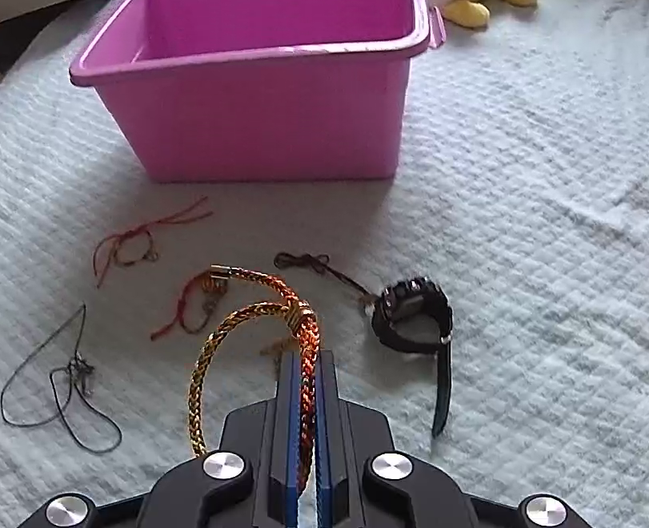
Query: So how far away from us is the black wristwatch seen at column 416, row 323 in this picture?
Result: 43.6 cm
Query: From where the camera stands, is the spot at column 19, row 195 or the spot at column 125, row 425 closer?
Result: The spot at column 125, row 425
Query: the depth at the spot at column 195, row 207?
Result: 55.1 cm
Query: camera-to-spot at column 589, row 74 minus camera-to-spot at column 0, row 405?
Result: 21.8 cm
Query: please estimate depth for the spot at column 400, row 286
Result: 41.3 cm
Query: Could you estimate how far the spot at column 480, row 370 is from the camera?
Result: 41.0 cm
